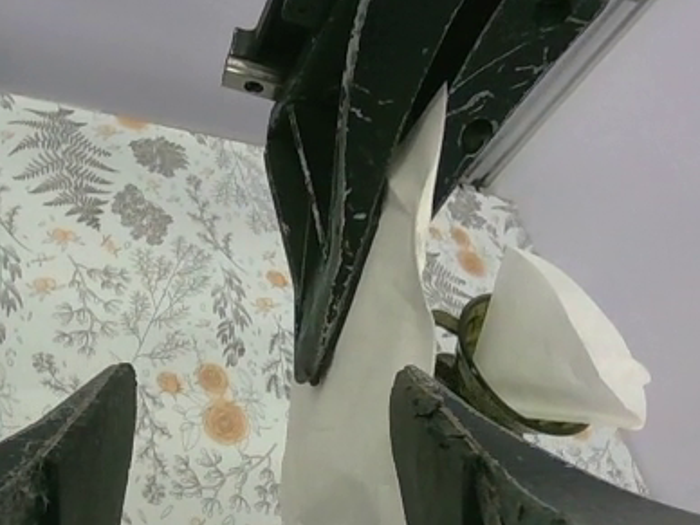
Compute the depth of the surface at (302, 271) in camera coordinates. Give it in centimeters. 20.8
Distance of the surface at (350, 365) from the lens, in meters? 0.184
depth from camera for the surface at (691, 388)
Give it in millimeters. 755
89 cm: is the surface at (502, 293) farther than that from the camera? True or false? False
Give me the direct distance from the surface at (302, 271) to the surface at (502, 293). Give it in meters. 0.290
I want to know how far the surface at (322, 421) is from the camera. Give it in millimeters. 192
